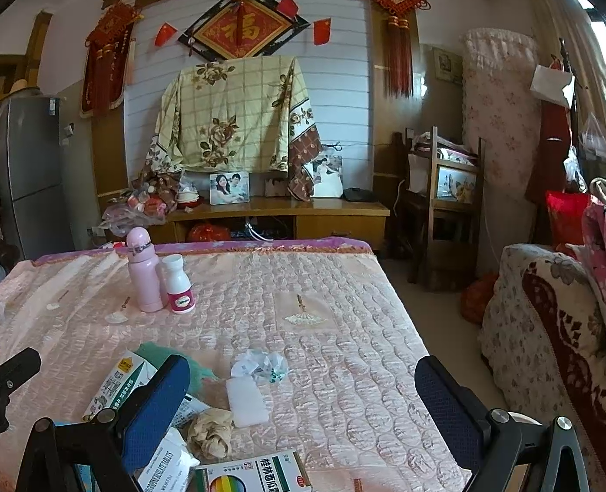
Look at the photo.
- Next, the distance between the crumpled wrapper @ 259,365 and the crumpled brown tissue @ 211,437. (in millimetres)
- That's roughly 117 millimetres.
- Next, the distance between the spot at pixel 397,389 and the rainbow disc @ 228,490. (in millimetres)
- That's roughly 243 millimetres.
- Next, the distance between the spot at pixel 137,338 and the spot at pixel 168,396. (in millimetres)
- That's roughly 398 millimetres.
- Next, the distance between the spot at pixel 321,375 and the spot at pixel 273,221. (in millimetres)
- That's roughly 1324 millimetres.
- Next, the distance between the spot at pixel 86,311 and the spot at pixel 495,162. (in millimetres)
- That's roughly 1954 millimetres.
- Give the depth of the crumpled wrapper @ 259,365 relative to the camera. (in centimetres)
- It's about 30.9 centimetres away.
